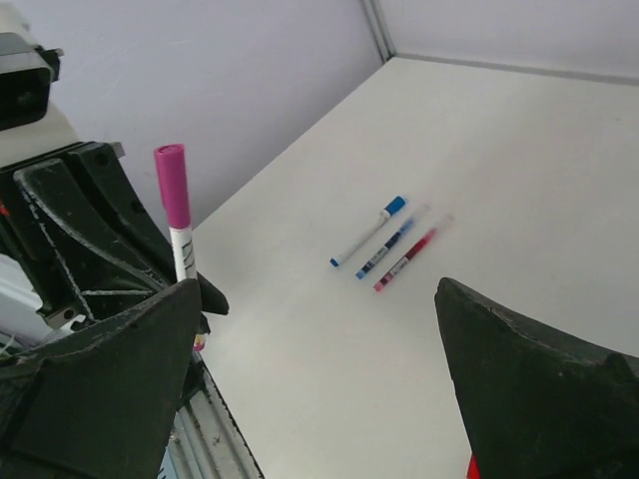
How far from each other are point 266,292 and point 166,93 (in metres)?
0.435

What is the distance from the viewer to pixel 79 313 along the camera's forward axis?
9.34 inches

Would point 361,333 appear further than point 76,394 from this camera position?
Yes

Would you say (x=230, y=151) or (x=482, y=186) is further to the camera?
(x=230, y=151)

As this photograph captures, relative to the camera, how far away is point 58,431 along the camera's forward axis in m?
0.069

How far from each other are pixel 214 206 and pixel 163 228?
119mm

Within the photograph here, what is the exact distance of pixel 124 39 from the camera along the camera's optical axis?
0.661 meters

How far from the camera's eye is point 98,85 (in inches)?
26.35

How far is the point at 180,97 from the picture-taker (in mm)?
748

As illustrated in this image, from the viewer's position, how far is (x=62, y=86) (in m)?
0.642

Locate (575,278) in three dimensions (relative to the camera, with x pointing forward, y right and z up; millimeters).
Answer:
(412, 270, -42)

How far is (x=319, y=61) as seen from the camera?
873 millimetres

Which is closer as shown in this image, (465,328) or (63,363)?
(63,363)

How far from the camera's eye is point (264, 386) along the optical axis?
1.634ft

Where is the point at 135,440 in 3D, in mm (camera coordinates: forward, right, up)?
(97, -47, -51)

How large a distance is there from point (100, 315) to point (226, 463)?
310 millimetres

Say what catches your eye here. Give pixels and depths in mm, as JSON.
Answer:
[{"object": "magenta pen cap", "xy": [172, 185], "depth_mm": 171}]

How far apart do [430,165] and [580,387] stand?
0.584 m
